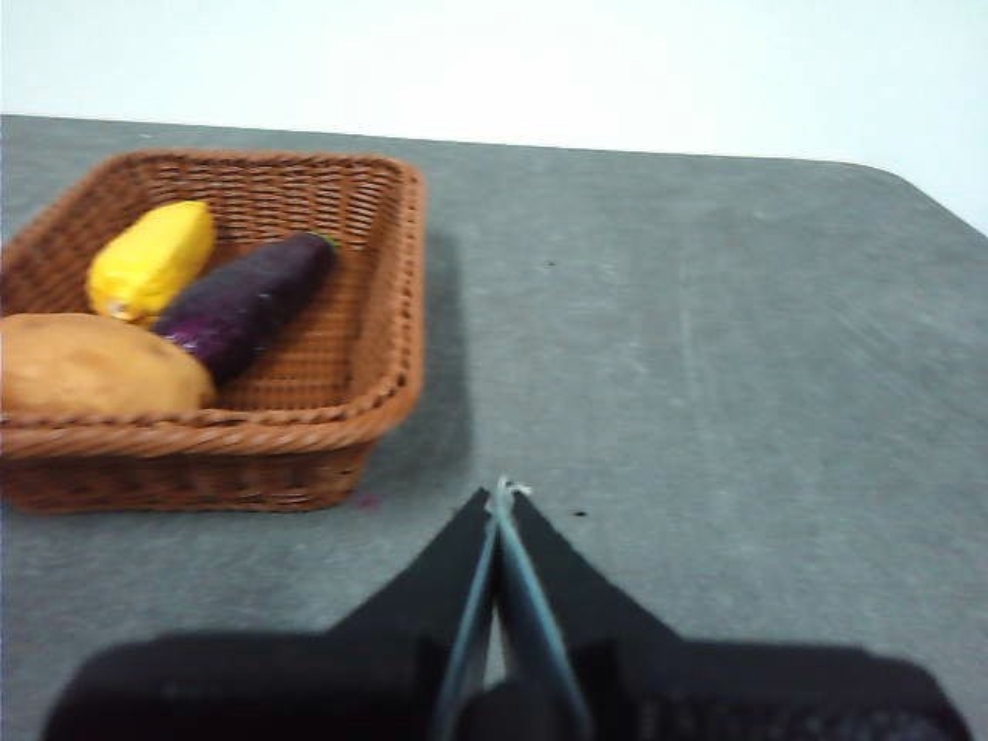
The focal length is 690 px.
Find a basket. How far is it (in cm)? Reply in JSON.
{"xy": [294, 428], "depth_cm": 23.1}
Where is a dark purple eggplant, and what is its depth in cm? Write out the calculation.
Pixel: (221, 320)
Edge pixels: (220, 265), (284, 324)
Size in the image = √((284 − 220)² + (324 − 265)²) = 87 px
True size ≈ 4.2 cm
Distance = focal length × true size ÷ size in the image = 690 × 4.2 ÷ 87 = 33.3 cm
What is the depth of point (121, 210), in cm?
40.7
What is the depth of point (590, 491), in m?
0.304
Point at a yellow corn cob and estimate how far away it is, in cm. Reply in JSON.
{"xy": [162, 250], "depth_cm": 35.6}
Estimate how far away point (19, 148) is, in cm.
59.4
